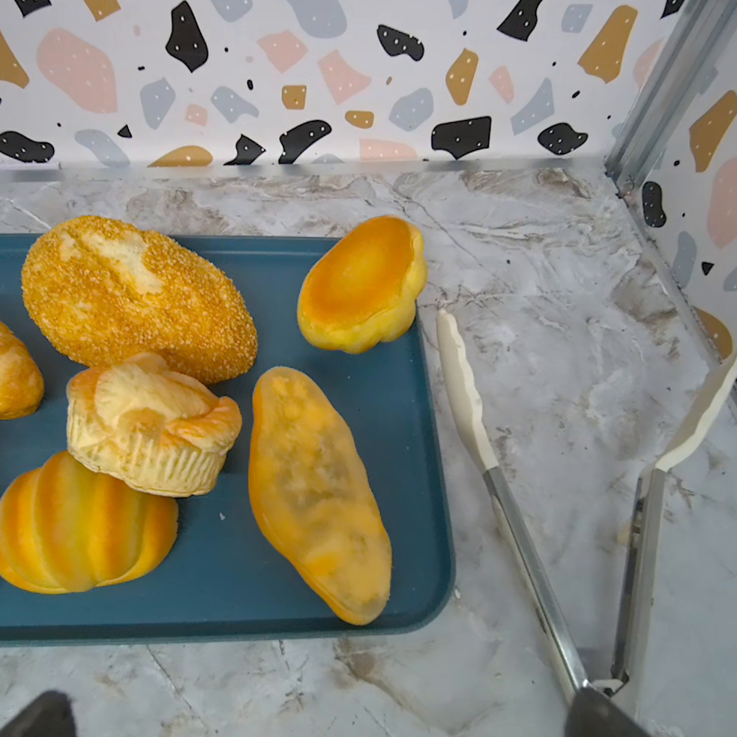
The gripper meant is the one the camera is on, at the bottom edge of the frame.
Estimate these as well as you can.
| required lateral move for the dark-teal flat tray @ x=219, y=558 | left |
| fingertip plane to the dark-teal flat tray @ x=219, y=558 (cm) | 16 |
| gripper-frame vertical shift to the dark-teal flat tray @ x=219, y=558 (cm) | down: 10 |
